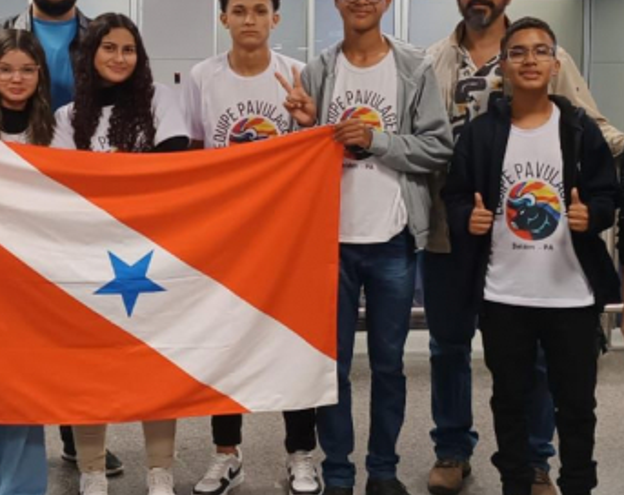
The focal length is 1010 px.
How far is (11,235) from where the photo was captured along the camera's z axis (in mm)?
2989

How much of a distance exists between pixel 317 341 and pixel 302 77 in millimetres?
857

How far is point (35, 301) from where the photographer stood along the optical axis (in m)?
3.02

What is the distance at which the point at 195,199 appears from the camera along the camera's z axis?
3.09 metres

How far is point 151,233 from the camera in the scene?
3074 mm

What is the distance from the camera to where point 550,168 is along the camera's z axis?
119 inches

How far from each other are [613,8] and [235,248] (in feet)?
31.4

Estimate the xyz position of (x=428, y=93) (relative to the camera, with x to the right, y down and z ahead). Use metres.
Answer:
(0.37, -0.49, 3.23)

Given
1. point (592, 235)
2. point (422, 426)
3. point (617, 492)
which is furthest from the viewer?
point (422, 426)

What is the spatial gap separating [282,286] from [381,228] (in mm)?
358

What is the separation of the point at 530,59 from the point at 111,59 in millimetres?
1243

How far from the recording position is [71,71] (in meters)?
3.41

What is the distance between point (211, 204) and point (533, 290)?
99cm

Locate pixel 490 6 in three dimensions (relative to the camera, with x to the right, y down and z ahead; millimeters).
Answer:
(594, -807, 3388)

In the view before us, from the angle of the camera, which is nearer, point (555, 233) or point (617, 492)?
point (555, 233)

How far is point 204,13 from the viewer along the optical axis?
10.6m

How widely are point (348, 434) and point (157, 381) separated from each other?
651mm

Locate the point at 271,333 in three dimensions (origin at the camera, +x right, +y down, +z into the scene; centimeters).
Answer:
(-13, 27, 318)

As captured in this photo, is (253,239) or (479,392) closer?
(253,239)

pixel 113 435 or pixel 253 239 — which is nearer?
pixel 253 239

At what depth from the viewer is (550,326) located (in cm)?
303

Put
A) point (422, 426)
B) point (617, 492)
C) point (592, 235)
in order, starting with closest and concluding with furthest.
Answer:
1. point (592, 235)
2. point (617, 492)
3. point (422, 426)

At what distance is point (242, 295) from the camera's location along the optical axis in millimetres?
3149
